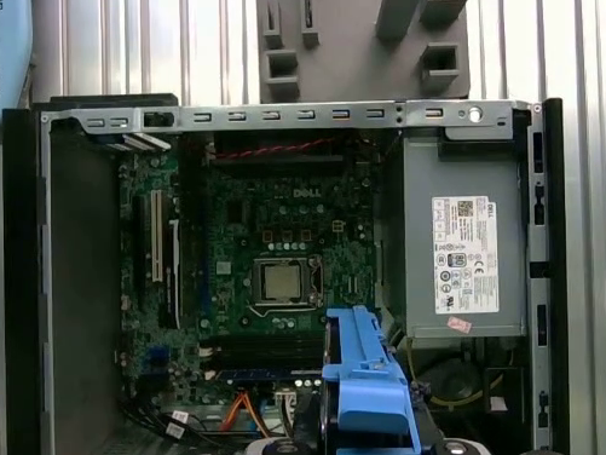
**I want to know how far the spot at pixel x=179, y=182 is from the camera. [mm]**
Somewhere near 397 millimetres.

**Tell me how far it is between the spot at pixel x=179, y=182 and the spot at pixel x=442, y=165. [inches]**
roughly 8 inches

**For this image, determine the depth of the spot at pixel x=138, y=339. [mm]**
Maybe 465 millimetres.

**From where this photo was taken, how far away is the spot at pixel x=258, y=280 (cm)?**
Somewhere near 46 centimetres.

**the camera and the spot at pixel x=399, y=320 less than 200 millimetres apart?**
Nope

